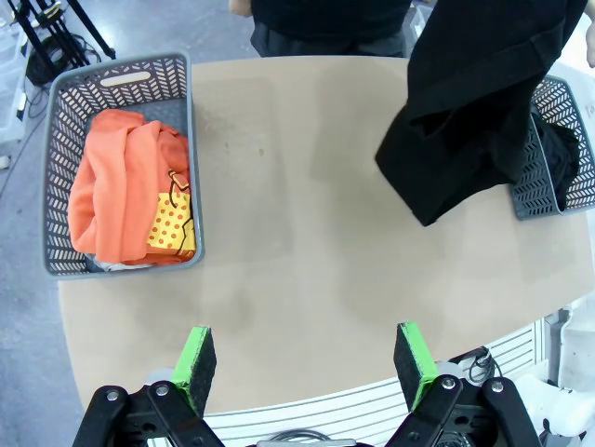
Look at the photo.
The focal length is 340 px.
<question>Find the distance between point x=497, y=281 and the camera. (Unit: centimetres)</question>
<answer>57.7 centimetres</answer>
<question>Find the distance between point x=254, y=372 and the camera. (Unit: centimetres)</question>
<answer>48.8 centimetres</answer>
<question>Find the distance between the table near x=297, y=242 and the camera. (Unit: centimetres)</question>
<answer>52.9 centimetres</answer>
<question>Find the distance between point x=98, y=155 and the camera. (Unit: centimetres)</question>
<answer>34.6 centimetres</answer>
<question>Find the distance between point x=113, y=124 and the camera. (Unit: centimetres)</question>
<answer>44.7 centimetres</answer>
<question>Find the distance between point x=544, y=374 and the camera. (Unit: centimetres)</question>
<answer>71.1 centimetres</answer>
